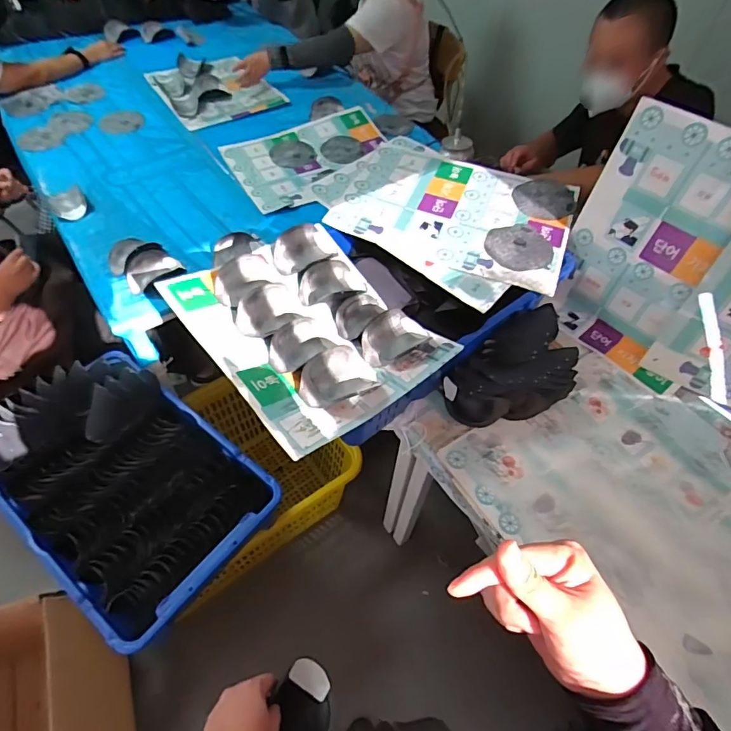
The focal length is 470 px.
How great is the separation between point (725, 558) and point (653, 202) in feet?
2.292

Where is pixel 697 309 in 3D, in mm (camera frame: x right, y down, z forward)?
(697, -118, 989)

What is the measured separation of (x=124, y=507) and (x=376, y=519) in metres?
0.825

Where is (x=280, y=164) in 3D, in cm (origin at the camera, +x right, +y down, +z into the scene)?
(-27.7, -65.4, 153.0)

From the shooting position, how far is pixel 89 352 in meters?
1.403

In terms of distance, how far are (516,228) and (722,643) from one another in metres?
0.891

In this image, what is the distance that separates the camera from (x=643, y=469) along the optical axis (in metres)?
0.971

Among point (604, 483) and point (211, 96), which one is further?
point (211, 96)

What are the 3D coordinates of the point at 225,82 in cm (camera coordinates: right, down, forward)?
(-54.4, -109.9, 183.2)

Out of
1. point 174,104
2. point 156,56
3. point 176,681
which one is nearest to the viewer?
point 176,681

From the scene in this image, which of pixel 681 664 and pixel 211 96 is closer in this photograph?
pixel 681 664

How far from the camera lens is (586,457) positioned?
3.141 ft

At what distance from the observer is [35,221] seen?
2.006 metres

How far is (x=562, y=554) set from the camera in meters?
0.331

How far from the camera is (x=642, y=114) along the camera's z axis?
3.033 ft

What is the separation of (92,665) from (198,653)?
456mm

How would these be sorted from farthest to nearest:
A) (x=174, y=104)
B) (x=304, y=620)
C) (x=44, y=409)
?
(x=174, y=104) → (x=304, y=620) → (x=44, y=409)

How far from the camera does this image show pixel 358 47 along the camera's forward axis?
1859 millimetres

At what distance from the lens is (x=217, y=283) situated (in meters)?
0.941

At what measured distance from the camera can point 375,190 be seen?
46.45 inches

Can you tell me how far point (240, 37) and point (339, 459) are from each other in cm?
206.0

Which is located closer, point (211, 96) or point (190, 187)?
point (190, 187)

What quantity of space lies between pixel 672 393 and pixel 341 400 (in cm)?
80.2
